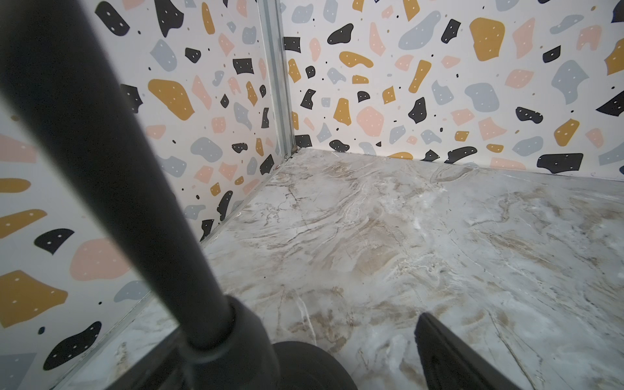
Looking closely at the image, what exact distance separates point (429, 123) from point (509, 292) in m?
0.304

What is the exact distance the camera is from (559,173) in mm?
384

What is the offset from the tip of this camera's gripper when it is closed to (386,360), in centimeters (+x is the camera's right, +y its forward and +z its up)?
(6.4, 8.5, -7.2)

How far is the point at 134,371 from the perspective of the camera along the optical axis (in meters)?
0.067

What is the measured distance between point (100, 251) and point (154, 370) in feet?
0.890

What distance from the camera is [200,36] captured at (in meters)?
0.316

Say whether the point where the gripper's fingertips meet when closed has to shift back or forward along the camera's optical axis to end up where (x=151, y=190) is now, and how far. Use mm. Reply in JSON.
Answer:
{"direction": "back", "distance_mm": 62}

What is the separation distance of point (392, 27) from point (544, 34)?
0.684ft

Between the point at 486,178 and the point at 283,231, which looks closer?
the point at 283,231

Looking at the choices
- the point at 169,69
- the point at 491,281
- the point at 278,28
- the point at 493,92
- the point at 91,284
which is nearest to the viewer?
the point at 491,281

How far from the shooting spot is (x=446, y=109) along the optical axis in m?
0.397

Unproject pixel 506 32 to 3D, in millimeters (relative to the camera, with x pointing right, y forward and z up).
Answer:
(291, 321, 234)

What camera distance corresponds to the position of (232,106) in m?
0.386

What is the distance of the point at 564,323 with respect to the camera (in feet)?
0.625

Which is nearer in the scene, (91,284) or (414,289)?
(414,289)

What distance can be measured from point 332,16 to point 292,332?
1.516 ft

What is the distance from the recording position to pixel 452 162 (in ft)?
1.442

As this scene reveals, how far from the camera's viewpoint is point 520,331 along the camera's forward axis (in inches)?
7.43

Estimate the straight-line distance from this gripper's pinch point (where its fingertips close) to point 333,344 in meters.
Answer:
0.121

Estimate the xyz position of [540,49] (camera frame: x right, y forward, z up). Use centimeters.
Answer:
(33.7, 31.8, 20.9)

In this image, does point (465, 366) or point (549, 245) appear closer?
point (465, 366)

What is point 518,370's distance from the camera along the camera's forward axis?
0.168 metres

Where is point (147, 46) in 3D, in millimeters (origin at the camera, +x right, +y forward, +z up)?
(-193, 263, 176)

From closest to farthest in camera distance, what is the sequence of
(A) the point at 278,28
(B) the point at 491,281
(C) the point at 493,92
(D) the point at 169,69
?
(B) the point at 491,281 < (D) the point at 169,69 < (C) the point at 493,92 < (A) the point at 278,28

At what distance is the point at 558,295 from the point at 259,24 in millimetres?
542

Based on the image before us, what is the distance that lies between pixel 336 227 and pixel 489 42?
1.162 ft

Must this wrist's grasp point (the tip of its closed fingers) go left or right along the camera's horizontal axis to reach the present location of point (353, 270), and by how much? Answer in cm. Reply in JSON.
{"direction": "right", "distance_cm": 5.2}
